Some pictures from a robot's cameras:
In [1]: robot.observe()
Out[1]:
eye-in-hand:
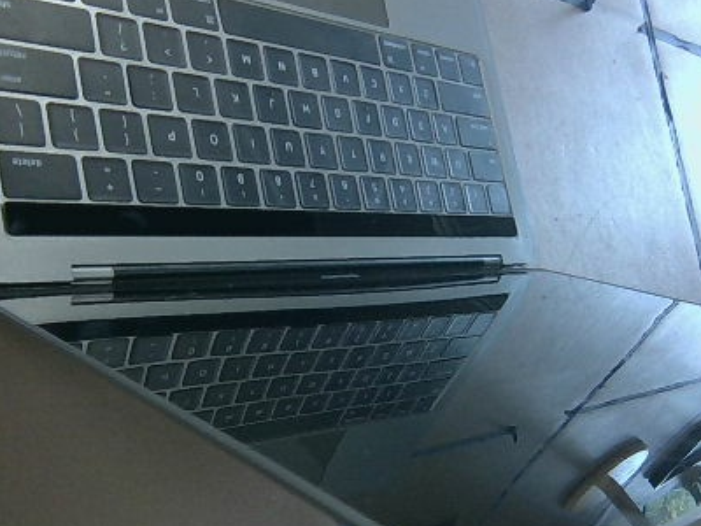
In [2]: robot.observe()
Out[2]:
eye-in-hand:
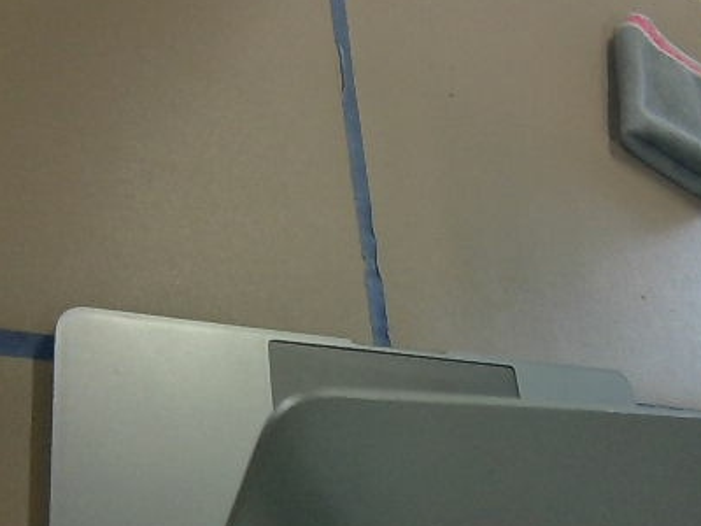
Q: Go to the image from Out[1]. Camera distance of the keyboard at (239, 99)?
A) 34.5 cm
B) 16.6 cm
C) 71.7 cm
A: A) 34.5 cm
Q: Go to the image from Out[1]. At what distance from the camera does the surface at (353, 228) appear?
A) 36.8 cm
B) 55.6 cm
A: A) 36.8 cm
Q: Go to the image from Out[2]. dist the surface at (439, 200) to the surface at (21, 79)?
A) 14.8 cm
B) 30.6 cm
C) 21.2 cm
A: C) 21.2 cm
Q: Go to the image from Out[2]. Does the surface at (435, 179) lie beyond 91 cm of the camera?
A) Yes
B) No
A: B) No
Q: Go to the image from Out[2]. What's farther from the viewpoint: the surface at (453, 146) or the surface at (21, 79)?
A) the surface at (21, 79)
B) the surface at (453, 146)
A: B) the surface at (453, 146)
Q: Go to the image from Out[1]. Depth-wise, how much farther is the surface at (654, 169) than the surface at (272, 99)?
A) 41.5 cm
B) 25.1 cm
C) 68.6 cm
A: B) 25.1 cm
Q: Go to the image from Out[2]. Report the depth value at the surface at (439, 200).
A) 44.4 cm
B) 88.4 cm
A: A) 44.4 cm
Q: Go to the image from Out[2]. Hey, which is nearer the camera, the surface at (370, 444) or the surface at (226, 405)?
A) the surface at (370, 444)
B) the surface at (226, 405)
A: A) the surface at (370, 444)
